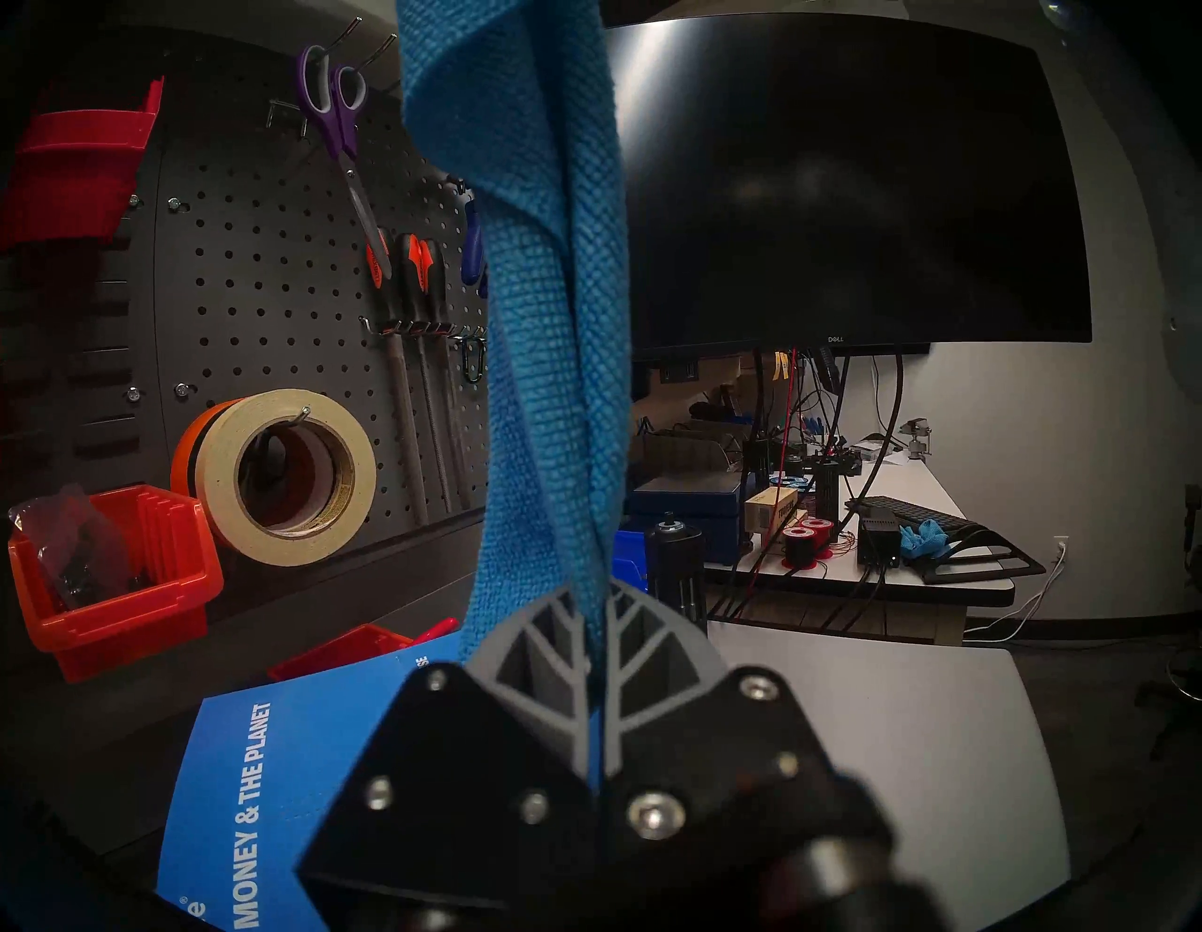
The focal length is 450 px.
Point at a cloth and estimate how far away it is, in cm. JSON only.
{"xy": [928, 541], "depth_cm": 73.5}
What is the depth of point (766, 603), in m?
0.807
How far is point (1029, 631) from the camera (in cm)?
176.4
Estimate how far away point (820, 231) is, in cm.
40.8
